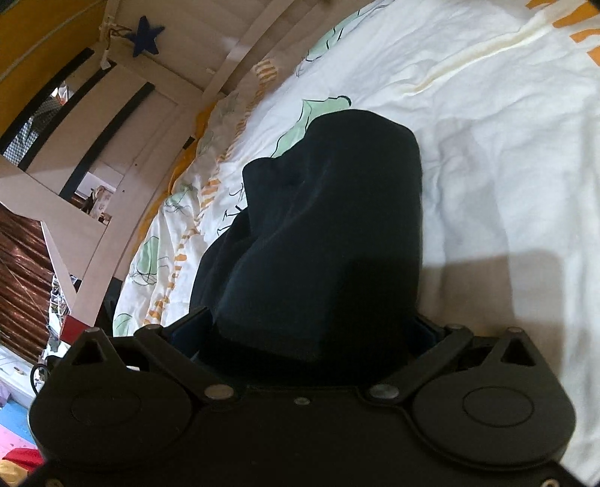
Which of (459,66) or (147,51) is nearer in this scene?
(459,66)

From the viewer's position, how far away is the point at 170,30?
90.5 centimetres

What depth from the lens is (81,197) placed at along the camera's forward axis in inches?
33.56

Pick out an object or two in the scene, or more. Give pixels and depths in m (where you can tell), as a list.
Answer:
- blue star (148, 36): 0.909 m
- cluttered floor (14, 412)

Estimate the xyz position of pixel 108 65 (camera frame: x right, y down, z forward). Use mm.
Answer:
(-962, -899, 904)

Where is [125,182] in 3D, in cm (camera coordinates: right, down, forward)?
(-73.8, -27.0, 97.4)

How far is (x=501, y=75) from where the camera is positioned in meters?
0.135

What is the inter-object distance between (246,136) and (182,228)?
1.041 feet

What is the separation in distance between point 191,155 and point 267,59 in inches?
20.18

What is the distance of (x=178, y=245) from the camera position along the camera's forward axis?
0.722 m

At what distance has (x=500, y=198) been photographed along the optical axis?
0.368 ft

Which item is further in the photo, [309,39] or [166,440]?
[309,39]

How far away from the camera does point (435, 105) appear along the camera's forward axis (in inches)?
7.27

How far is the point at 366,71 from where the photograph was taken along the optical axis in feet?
1.052

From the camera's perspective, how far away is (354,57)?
379 millimetres

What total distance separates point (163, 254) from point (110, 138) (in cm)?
69.2

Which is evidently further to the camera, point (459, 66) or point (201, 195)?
point (201, 195)

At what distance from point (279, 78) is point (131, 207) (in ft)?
2.476
